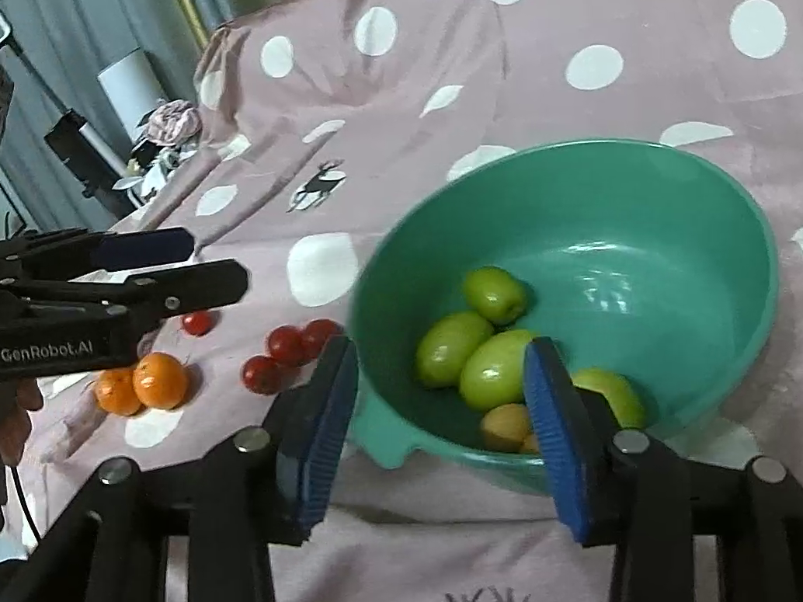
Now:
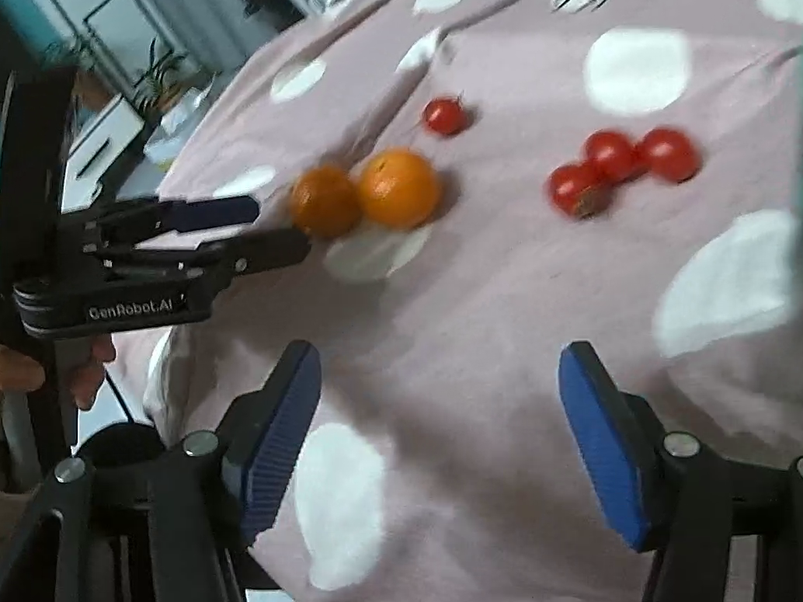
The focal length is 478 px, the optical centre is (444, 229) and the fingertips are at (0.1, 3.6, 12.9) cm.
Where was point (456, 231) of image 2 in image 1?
[196, 409]
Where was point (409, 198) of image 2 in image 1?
[164, 389]
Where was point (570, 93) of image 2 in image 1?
[279, 292]
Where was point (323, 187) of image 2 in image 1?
[115, 382]
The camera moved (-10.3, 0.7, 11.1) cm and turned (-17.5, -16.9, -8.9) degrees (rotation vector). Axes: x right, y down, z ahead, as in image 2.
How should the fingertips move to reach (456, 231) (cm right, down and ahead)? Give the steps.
In image 1: (196, 409)
Lens distortion: too large to triangulate
Depth ≈ 26.4 cm
Right of the camera = (x - centre x) × depth / focal length = (456 - 444) × 26.4 / 478 = 0.7 cm
Down from the camera = (y - centre y) × depth / focal length = (231 - 229) × 26.4 / 478 = 0.1 cm
From the fingertips = (right, down, depth) - fingertips = (0.7, 0.1, 26.4) - (0.1, 3.6, 12.9) = (0.6, -3.5, 13.5) cm
Would closing now pinch that exact spot? no
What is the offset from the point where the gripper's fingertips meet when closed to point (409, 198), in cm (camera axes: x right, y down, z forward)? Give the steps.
In image 1: (164, 389)
Lens distortion: too large to triangulate
Depth ≈ 26.0 cm
Right of the camera = (x - centre x) × depth / focal length = (409 - 444) × 26.0 / 478 = -1.9 cm
Down from the camera = (y - centre y) × depth / focal length = (198 - 229) × 26.0 / 478 = -1.7 cm
From the fingertips = (right, down, depth) - fingertips = (-1.9, -1.7, 26.0) - (0.1, 3.6, 12.9) = (-2.0, -5.3, 13.1) cm
Would closing now pinch that exact spot? no
